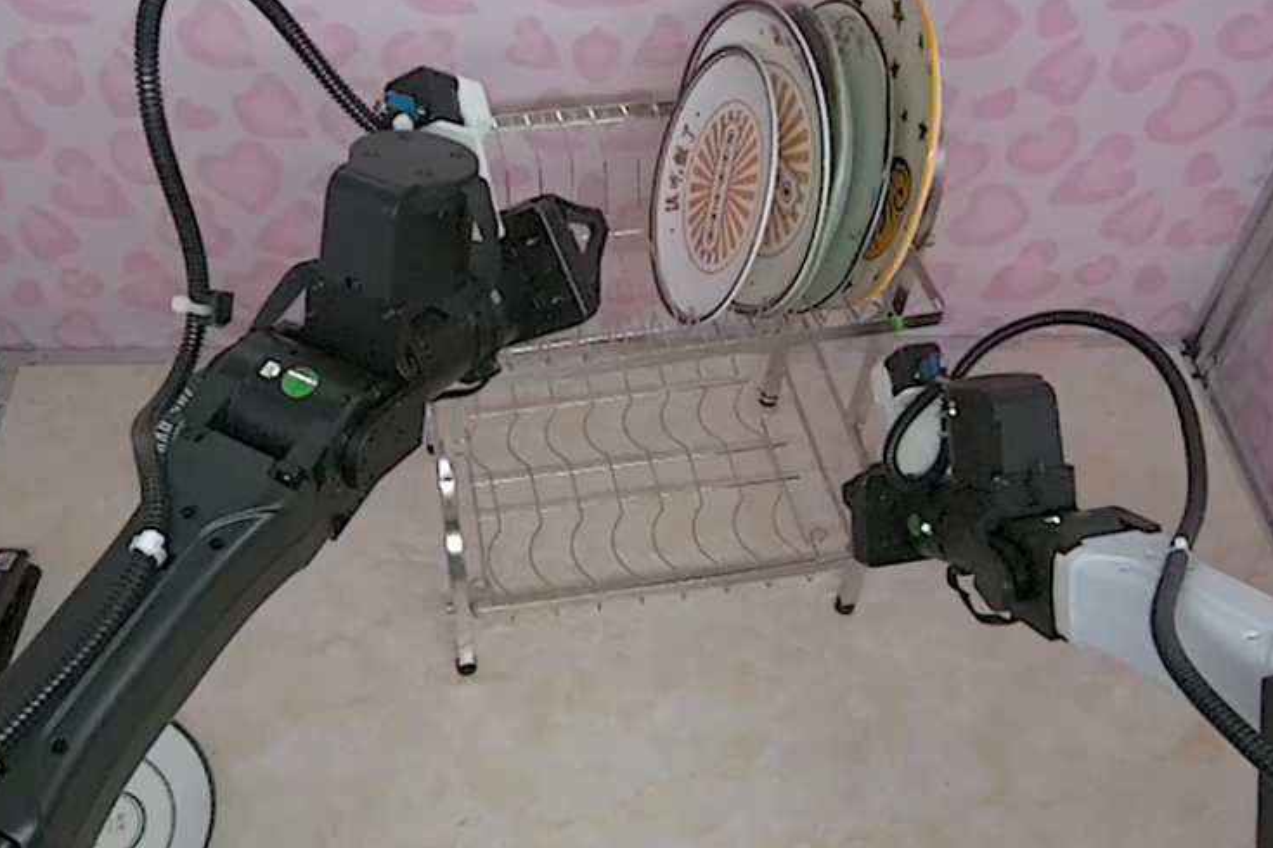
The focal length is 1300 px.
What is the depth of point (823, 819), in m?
0.933
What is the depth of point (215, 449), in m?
0.525
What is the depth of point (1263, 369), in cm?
120.7
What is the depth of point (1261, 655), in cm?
55.4
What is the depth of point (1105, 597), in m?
0.664
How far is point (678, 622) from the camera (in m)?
1.032
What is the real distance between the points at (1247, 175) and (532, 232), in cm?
80.1
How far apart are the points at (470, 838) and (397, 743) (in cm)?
9.8
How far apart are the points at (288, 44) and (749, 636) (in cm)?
60.7
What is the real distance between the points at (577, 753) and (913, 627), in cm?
29.8
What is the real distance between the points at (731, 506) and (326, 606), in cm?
33.8
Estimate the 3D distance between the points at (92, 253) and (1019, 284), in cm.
85.6
